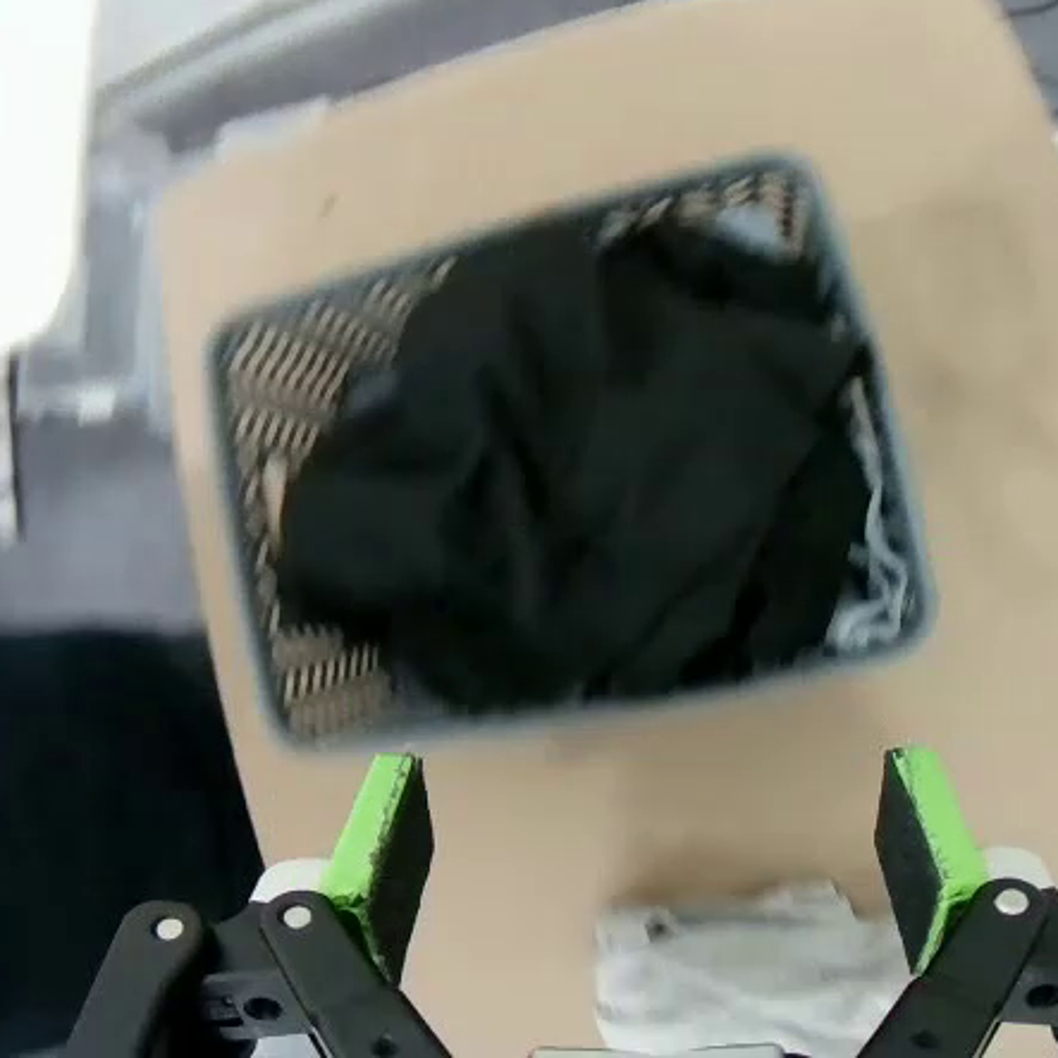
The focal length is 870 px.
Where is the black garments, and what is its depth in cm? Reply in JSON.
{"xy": [576, 488], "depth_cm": 32.1}
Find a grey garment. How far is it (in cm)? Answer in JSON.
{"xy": [753, 963], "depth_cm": 40.1}
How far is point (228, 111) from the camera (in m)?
1.586
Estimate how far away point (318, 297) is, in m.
0.390
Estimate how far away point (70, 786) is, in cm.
47.9
